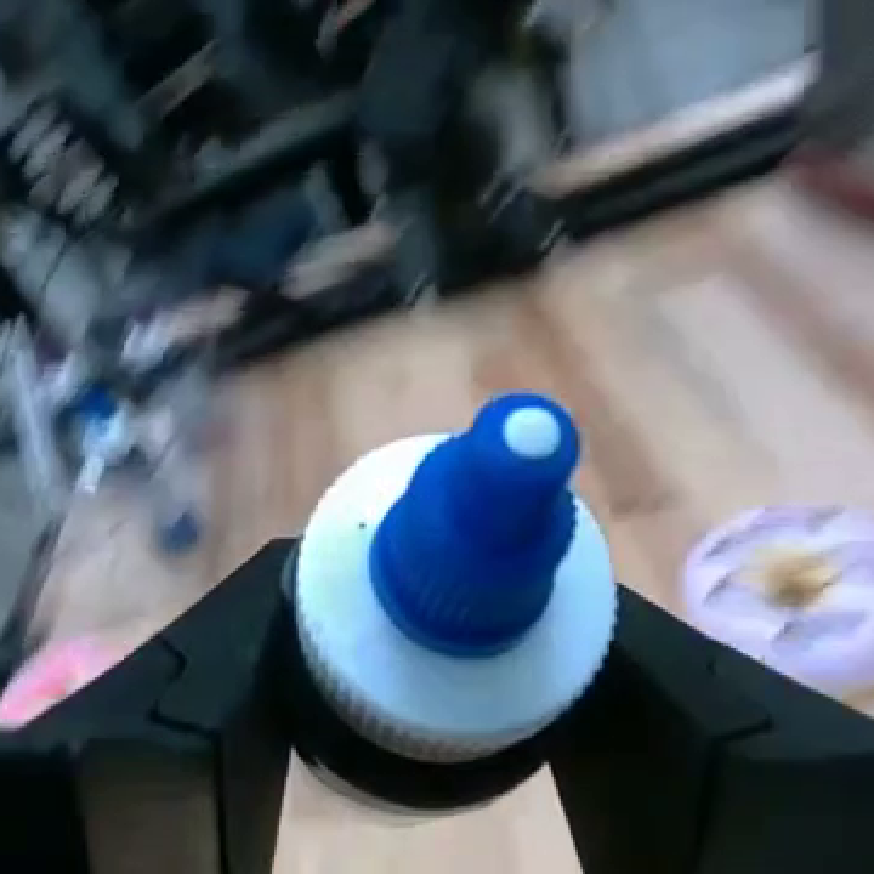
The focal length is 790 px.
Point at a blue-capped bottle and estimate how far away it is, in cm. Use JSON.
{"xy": [452, 566], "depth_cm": 6.7}
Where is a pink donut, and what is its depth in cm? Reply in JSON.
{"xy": [71, 663], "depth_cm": 42.7}
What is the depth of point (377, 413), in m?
0.552
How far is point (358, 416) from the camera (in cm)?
55.7
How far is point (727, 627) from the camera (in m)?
0.304
